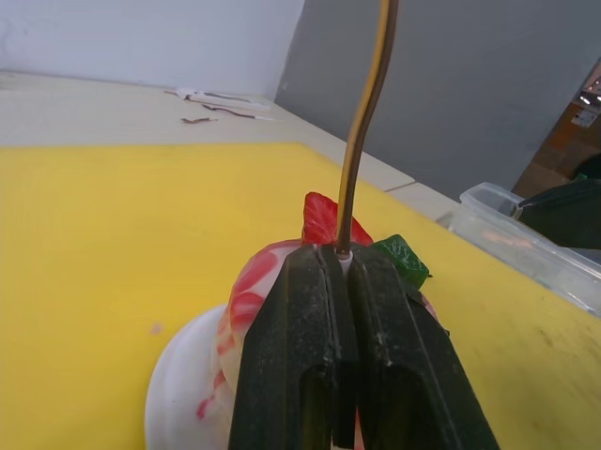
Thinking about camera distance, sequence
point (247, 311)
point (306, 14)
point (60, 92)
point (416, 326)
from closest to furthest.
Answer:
point (416, 326) < point (247, 311) < point (60, 92) < point (306, 14)

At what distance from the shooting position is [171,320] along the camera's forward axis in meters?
0.180

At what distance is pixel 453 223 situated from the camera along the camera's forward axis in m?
0.440

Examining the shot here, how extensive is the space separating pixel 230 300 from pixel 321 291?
0.061 metres

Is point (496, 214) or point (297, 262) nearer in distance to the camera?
point (297, 262)

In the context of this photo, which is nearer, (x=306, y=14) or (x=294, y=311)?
(x=294, y=311)

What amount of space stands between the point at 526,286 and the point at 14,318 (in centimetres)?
40.4

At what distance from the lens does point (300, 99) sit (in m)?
0.823

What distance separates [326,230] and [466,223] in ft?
1.201

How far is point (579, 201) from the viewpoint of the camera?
0.138 m

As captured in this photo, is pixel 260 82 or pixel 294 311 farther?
pixel 260 82

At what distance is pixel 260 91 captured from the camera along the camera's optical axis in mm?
810

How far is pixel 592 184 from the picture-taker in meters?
0.136

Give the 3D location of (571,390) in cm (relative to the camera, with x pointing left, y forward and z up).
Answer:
(-18.3, 24.1, -10.9)

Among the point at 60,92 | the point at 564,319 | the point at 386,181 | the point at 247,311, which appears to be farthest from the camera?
the point at 386,181

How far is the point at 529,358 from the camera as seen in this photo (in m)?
0.257

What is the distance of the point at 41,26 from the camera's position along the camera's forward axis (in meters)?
0.441

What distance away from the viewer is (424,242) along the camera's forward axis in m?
0.371

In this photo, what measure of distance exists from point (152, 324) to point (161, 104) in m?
0.423

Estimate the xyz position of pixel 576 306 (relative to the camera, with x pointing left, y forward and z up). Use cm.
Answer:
(-28.1, 36.4, -8.0)

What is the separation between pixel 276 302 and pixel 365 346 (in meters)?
0.017

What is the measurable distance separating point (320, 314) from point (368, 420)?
19 mm

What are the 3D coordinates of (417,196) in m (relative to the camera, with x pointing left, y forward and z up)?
(-0.181, 0.549, 0.044)
